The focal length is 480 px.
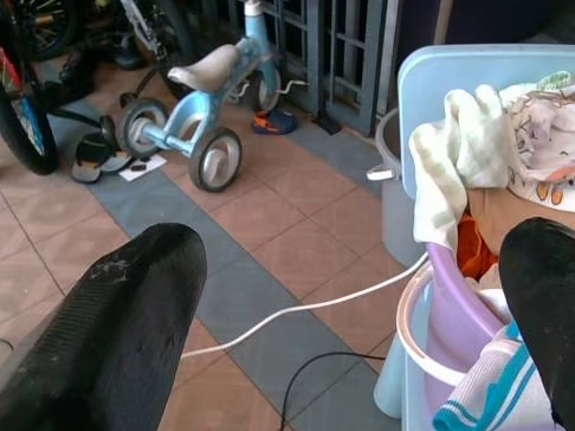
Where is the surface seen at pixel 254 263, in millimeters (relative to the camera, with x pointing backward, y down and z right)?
(-1113, 111, -72)

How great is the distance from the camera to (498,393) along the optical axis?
247mm

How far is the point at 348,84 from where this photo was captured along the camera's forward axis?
139.0 cm

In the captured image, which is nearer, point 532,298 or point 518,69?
point 532,298

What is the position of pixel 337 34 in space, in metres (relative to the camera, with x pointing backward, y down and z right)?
(-1.348, -0.507, 0.144)

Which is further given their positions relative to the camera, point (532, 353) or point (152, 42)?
point (152, 42)

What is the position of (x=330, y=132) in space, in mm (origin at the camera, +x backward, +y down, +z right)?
(-1437, -248, 132)

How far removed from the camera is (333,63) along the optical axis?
1397mm

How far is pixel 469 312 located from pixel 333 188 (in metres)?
0.962

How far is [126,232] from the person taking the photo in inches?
47.25

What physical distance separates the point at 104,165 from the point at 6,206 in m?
0.259

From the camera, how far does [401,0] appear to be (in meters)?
1.273

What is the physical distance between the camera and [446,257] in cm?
34.7

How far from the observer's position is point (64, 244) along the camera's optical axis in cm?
118.8

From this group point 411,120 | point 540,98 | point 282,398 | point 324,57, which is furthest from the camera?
point 324,57

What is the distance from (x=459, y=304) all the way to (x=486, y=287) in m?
0.063

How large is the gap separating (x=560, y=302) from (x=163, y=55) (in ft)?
5.141

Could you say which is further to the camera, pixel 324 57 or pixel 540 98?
pixel 324 57

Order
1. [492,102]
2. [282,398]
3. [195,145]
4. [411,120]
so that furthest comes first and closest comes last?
[195,145] → [282,398] → [411,120] → [492,102]

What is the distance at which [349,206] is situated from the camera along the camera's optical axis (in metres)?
1.218

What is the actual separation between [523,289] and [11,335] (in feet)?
3.762

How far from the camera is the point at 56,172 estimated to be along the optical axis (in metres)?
1.374

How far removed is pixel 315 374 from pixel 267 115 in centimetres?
81.9
